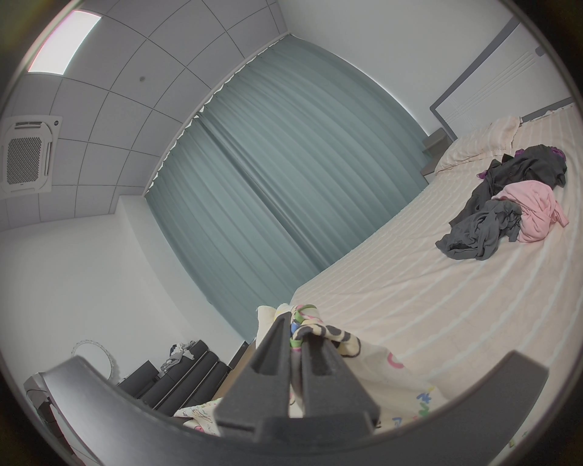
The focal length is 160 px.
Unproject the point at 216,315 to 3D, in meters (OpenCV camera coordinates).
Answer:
(-1.027, 1.142, 1.898)

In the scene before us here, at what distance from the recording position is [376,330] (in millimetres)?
381

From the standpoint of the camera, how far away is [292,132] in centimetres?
142.4

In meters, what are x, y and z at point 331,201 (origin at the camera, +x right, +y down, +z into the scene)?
(0.382, -0.299, 1.443)

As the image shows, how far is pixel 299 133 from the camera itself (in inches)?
55.59

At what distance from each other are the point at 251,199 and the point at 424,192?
5.133 feet

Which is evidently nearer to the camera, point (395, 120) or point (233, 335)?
point (395, 120)

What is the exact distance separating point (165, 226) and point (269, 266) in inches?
67.95

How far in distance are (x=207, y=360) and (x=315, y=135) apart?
106.89 inches

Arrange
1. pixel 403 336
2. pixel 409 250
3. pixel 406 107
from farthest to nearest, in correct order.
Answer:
pixel 406 107 > pixel 409 250 > pixel 403 336

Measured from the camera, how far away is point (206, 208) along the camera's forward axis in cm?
175.9

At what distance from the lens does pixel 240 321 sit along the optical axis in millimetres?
1890

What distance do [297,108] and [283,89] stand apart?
0.328m

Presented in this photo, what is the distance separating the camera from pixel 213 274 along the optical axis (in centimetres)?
186.8

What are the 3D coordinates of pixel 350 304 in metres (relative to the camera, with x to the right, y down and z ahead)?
(0.245, 0.293, 0.592)

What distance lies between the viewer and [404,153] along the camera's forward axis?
1.237m

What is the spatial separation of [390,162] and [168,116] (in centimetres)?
262.7

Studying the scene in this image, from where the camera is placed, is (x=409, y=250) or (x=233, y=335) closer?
(x=409, y=250)

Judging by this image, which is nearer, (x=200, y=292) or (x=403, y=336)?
(x=403, y=336)

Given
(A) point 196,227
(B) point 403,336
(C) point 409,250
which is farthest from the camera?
(A) point 196,227

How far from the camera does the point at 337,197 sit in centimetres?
142.5

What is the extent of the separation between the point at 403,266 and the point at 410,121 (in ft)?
5.453

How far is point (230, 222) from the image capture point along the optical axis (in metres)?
1.712
